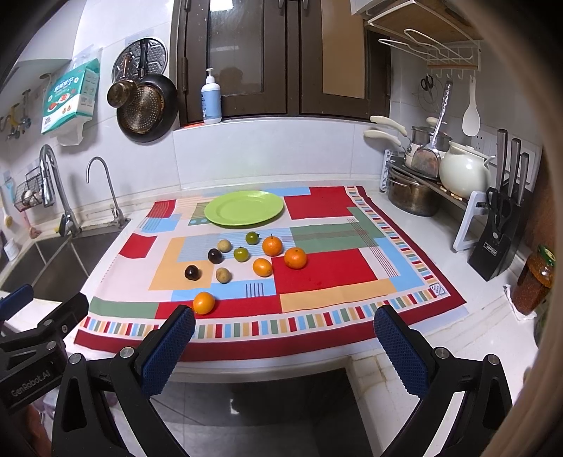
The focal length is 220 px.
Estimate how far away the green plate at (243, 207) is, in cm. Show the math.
Physical size ~ 22.0 cm
Edges: (204, 210), (283, 205)
Apparent size = sqrt((283 - 204)**2 + (210 - 205)**2) = 79 px
Depth = focal length * physical size / apparent size = 220 * 22.0 / 79 = 61.3 cm
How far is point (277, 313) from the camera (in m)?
0.313
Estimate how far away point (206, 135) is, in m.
0.573
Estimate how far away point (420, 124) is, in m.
0.605
